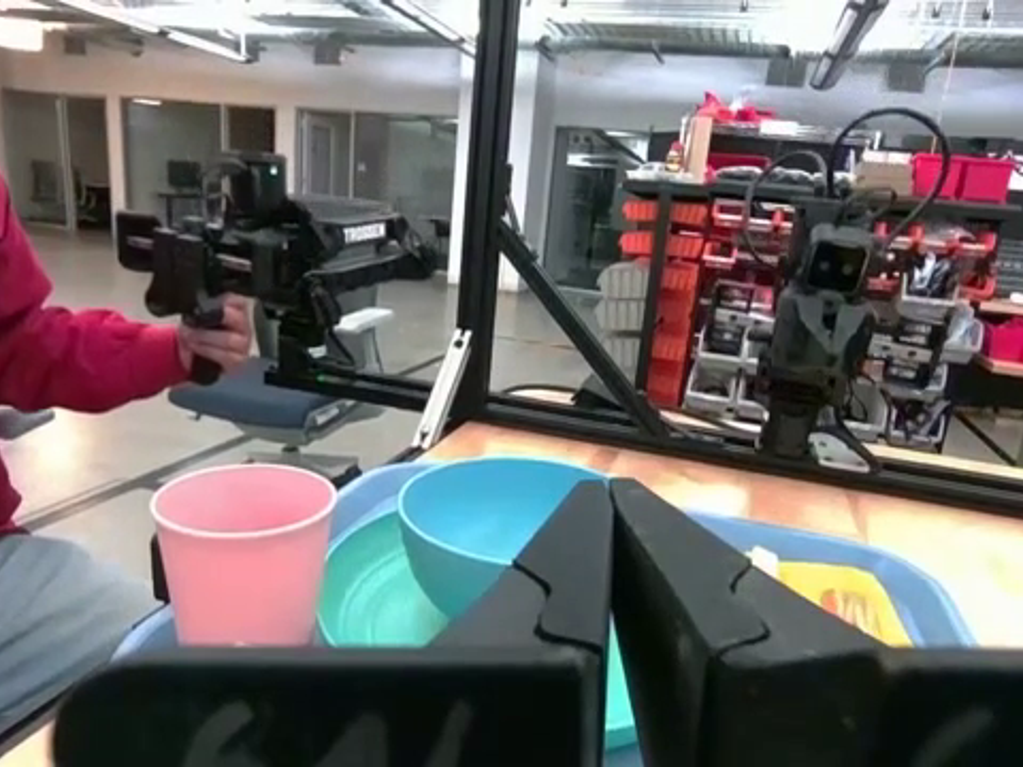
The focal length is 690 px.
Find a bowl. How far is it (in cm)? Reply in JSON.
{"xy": [478, 503], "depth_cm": 47.7}
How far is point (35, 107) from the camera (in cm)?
480.4
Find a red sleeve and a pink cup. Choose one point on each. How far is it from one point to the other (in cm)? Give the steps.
Red sleeve: pixel (56, 358), depth ≈ 62.4 cm
Pink cup: pixel (241, 514), depth ≈ 35.0 cm
Gap across the image ≈ 30.1 cm
Depth gap = 62.4 - 35.0 = 27.4 cm
Total distance = √(gap across the image² + depth gap²) = √(30.1² + 27.4²) = 40.7 cm
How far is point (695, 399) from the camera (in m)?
2.327
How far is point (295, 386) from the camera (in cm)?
85.7
